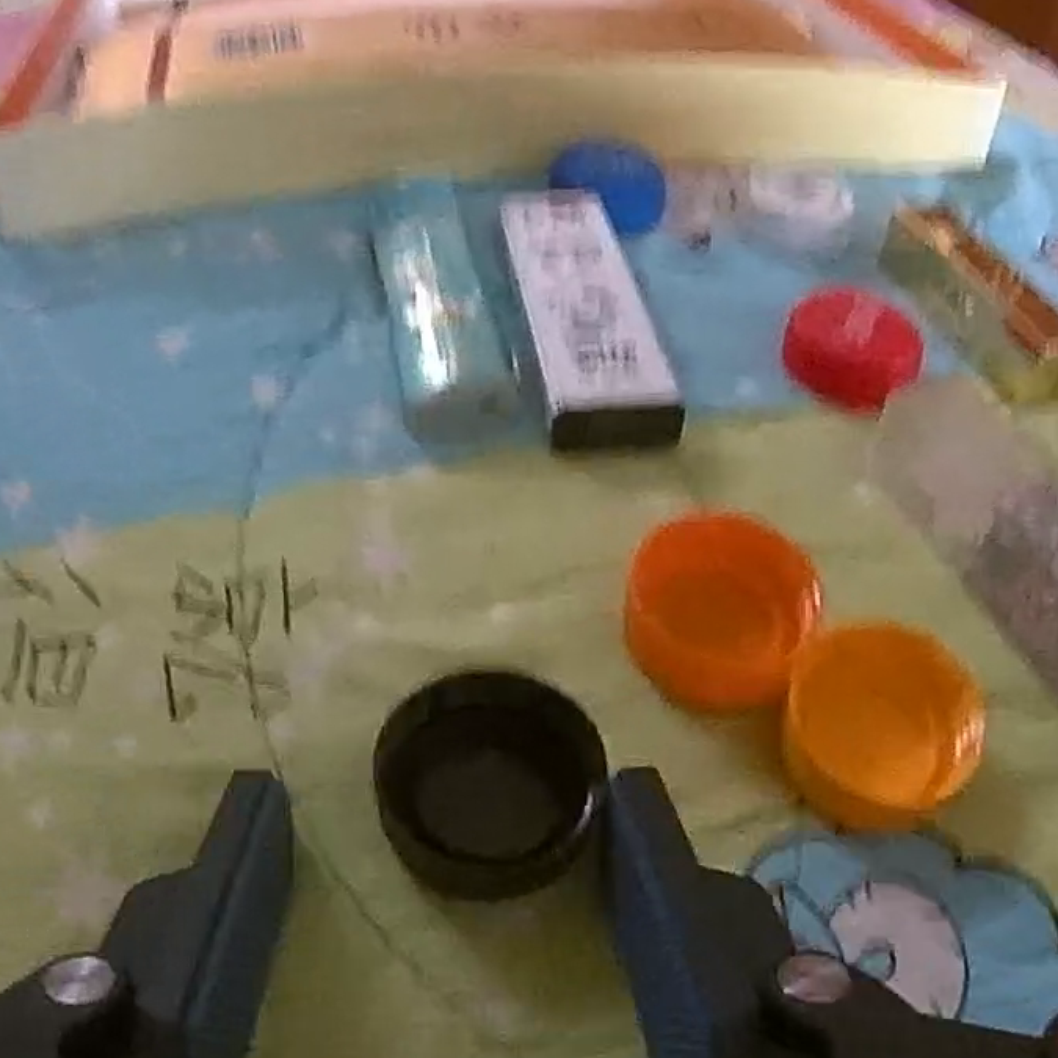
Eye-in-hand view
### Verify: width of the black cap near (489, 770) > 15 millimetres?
yes

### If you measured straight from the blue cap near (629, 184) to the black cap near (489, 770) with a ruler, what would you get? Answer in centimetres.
roughly 15.8 centimetres

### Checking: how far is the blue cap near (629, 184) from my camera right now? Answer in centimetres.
roughly 22.3 centimetres

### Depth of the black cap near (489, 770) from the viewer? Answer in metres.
roughly 0.126 metres

